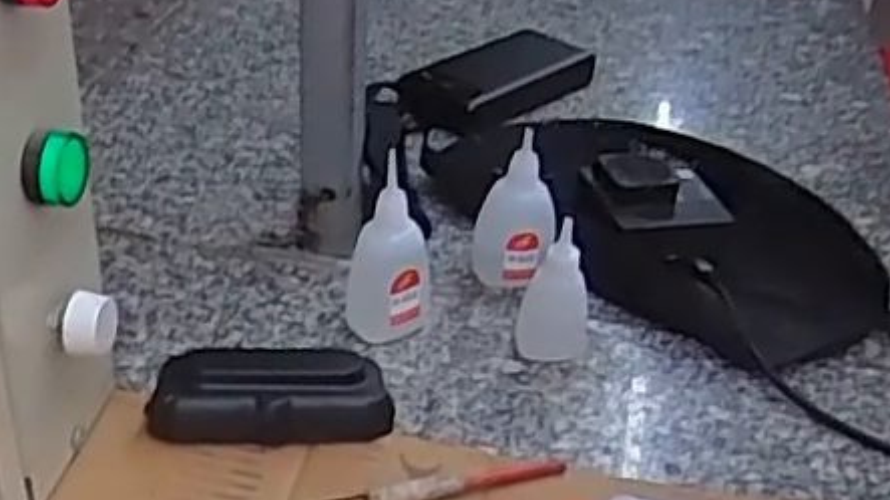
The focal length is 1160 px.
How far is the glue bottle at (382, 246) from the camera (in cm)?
59.5
